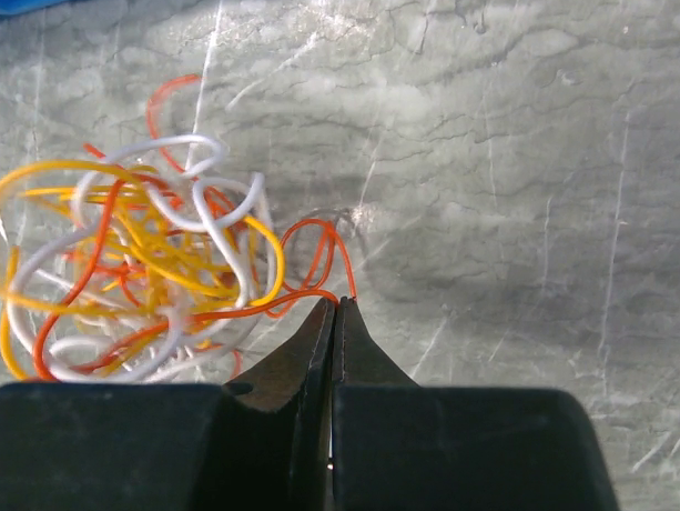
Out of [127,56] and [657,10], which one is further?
[127,56]

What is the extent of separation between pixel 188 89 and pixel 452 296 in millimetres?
135

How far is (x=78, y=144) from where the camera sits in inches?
7.89

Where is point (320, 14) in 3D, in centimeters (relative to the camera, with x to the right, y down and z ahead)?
(-0.7, -8.5, 15.3)

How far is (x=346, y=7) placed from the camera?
0.492 feet

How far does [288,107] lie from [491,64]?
2.95 inches

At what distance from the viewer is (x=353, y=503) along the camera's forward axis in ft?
0.094

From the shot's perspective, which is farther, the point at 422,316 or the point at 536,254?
the point at 422,316

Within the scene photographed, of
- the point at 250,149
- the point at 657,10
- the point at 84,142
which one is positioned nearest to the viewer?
the point at 657,10

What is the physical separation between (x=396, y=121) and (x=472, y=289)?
71 millimetres

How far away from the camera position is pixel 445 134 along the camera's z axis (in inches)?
6.10

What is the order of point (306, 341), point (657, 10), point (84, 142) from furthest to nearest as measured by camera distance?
point (84, 142) → point (657, 10) → point (306, 341)

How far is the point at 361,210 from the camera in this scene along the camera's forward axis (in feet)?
0.568

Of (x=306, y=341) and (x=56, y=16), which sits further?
(x=56, y=16)

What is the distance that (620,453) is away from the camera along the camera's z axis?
0.581ft

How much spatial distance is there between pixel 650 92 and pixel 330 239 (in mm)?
122

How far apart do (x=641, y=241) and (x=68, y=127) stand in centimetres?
24.0

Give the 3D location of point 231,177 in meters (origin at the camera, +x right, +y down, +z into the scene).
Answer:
(-0.045, -0.033, 0.184)

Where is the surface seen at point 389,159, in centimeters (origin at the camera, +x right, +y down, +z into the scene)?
(1.9, -3.6, 16.3)

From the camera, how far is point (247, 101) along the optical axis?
0.562 ft

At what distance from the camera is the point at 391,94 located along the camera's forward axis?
15.6cm

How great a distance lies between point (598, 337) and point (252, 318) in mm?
144

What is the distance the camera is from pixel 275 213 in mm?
184
